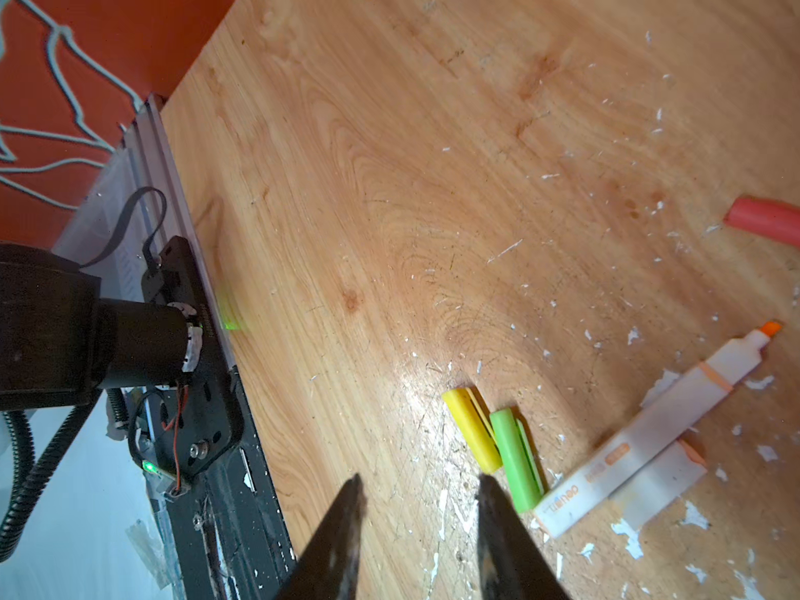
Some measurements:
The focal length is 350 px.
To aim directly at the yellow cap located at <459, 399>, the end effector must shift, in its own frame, down.
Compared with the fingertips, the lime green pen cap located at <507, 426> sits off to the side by 1.7 inches to the right.
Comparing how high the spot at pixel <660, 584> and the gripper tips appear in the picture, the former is lower.
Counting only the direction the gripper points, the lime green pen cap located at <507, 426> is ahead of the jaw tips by 2.4 inches.
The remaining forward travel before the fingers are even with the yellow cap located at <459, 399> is 3.0 inches.
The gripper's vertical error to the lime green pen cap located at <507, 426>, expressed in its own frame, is 1.6 inches down.
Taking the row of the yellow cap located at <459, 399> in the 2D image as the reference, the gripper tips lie below it.
